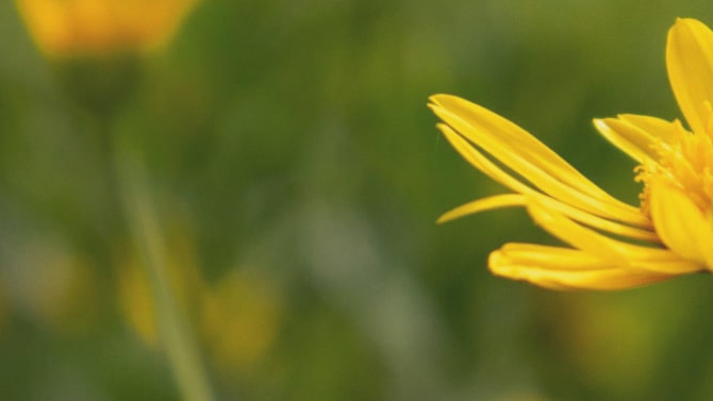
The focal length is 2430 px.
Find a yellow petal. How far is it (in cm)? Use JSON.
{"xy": [530, 159], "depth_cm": 18.4}
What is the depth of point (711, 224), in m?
0.162
